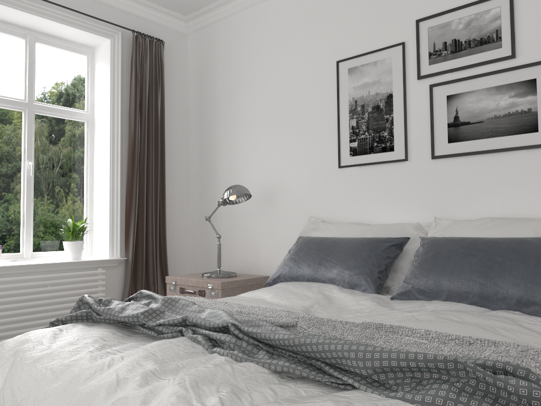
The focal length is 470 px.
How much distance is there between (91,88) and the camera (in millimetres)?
4311

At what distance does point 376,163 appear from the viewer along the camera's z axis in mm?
3276

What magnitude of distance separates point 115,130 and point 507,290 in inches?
131

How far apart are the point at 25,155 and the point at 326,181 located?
8.15 feet

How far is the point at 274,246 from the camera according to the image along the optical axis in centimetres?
390

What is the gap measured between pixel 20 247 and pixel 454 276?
332 cm

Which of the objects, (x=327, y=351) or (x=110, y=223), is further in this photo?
(x=110, y=223)

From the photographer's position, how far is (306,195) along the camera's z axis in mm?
3695

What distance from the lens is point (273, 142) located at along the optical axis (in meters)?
3.94

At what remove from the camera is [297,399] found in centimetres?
114

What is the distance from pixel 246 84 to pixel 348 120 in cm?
117

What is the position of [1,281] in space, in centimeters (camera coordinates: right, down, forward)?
(-189, 55, 329)

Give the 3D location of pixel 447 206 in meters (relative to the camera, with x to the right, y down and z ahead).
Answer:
(1.12, 0.02, 2.95)

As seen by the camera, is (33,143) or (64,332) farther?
(33,143)

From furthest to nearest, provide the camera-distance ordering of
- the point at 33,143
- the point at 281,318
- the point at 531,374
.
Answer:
1. the point at 33,143
2. the point at 281,318
3. the point at 531,374

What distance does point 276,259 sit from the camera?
12.7 feet

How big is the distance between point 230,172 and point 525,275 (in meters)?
2.75

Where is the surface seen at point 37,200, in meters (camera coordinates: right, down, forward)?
(-1.96, -0.02, 3.95)

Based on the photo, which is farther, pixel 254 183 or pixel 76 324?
pixel 254 183

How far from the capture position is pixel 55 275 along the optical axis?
3567 millimetres

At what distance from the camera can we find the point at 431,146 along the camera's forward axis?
302 centimetres

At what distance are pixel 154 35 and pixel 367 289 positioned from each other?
10.7ft

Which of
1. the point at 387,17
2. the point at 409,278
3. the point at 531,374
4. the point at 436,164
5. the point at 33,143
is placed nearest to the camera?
the point at 531,374
